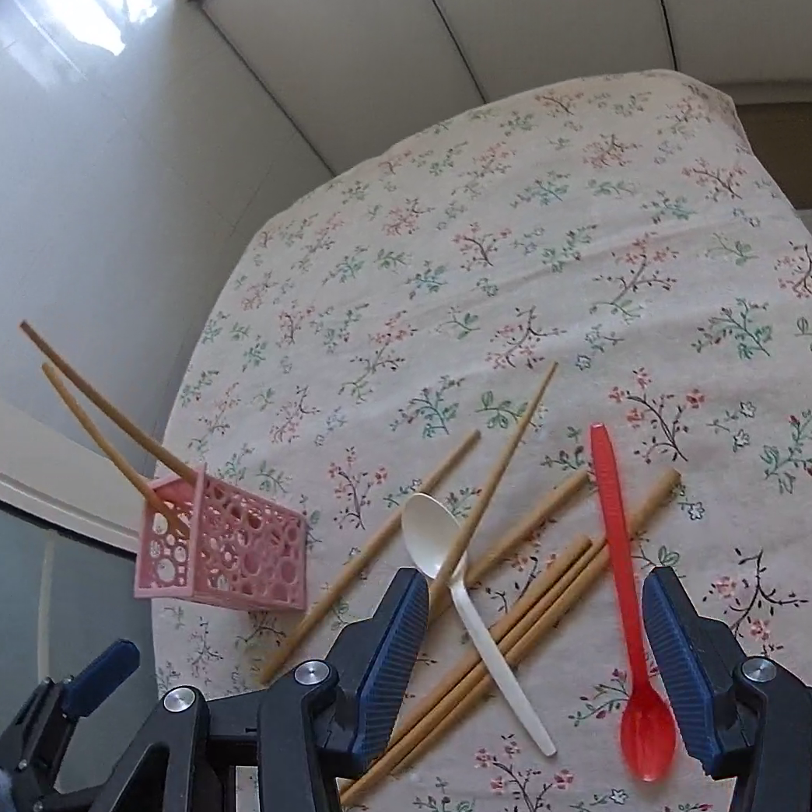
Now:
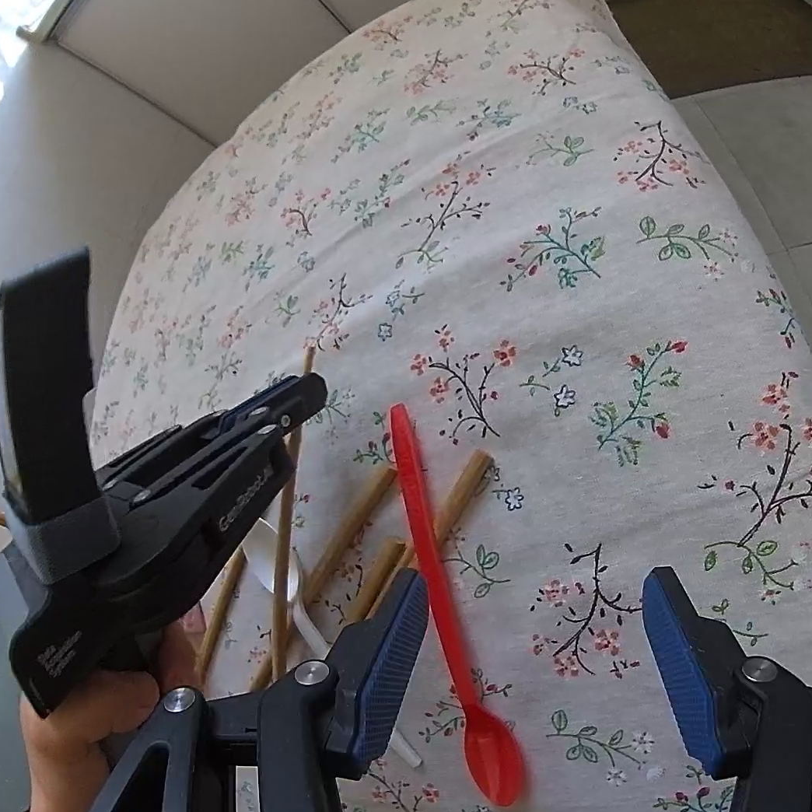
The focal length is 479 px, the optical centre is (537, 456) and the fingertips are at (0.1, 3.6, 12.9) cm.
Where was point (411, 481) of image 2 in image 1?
[609, 488]
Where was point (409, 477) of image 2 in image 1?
[608, 484]
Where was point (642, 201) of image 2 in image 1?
[798, 305]
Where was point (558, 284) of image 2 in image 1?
[738, 354]
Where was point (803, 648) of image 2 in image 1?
out of view
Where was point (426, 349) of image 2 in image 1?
[624, 384]
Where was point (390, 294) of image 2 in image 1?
[588, 333]
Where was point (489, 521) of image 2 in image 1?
[673, 526]
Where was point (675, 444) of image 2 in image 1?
out of view
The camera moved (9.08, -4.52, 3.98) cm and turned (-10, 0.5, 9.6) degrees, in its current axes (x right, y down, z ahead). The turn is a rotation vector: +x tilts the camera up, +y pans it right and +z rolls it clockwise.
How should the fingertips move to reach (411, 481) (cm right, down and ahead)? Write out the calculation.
Match in image 1: (609, 488)
Lens distortion: small
Without the rotation = (609, 488) rotated by (10, -0.5, -9.6) degrees = (602, 392)
Parallax in x = 602 - 411 = 191 px
Pixels from centre = 602 - 537 = 65 px
Depth = (focal length * move right - pixels from centre * move ahead) / parallax = (479 * 9.08 - 65 * 3.98) / 191 = (4349.32 - 258.7) / 191 = 4090.62 / 191 = 21.4 cm
Right of the camera ≈ -5.8 cm
Down from the camera ≈ 1.2 cm
From the fingertips = (right, down, depth) - fingertips = (-5.8, 1.2, 21.4) - (0.1, 3.6, 12.9) = (-5.9, -2.4, 8.5) cm
Between the fingers? no
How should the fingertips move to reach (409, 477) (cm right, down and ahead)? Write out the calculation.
Match in image 1: (608, 484)
Lens distortion: small
Without the rotation = (608, 484) rotated by (10, -0.5, -9.6) degrees = (601, 389)
Parallax in x = 601 - 409 = 192 px
Pixels from centre = 601 - 537 = 64 px
Depth = (focal length * move right - pixels from centre * move ahead) / parallax = (479 * 9.08 - 64 * 3.98) / 192 = (4349.32 - 254.72) / 192 = 4094.6 / 192 = 21.3 cm
Right of the camera ≈ -5.9 cm
Down from the camera ≈ 1.0 cm
From the fingertips = (right, down, depth) - fingertips = (-5.9, 1.0, 21.3) - (0.1, 3.6, 12.9) = (-6.0, -2.6, 8.4) cm
Between the fingers? no
